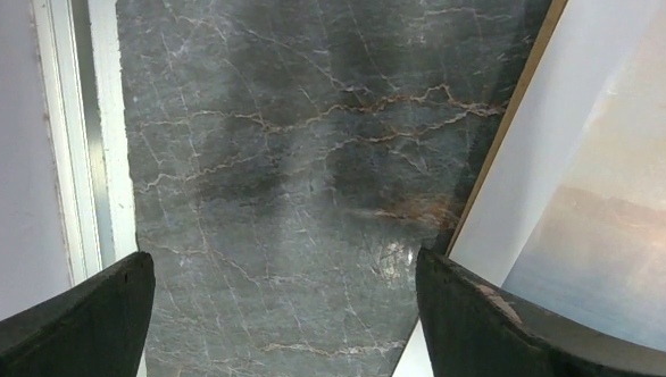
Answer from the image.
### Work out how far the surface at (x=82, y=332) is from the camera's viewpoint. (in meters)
The camera is 0.091 m from the surface at (x=82, y=332).

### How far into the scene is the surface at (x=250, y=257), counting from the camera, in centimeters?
It's roughly 17.1 cm from the lens.

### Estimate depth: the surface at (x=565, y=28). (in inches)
That's 4.8 in.

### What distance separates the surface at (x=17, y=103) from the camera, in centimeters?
21.7 cm from the camera.

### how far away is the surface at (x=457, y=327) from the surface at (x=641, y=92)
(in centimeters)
That's roughly 7.0 cm.

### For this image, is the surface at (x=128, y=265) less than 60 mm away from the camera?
no

